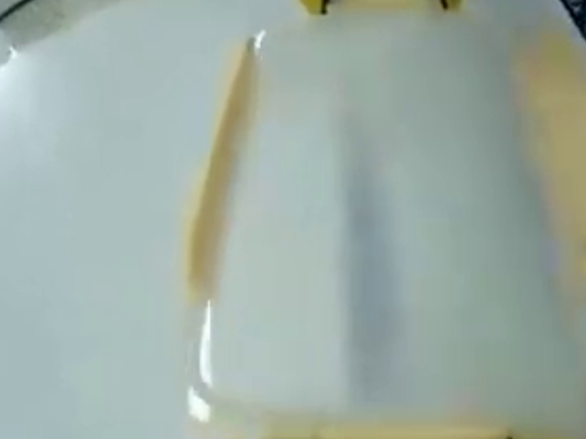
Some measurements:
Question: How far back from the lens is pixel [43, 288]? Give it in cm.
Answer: 31.1 cm.

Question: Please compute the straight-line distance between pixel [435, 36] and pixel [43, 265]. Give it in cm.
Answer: 32.8 cm.

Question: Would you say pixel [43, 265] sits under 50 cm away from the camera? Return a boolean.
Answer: True

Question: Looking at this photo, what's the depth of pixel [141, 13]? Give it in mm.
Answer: 469 mm.

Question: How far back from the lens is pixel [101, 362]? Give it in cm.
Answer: 26.4 cm.

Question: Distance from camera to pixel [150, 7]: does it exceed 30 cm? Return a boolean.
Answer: True

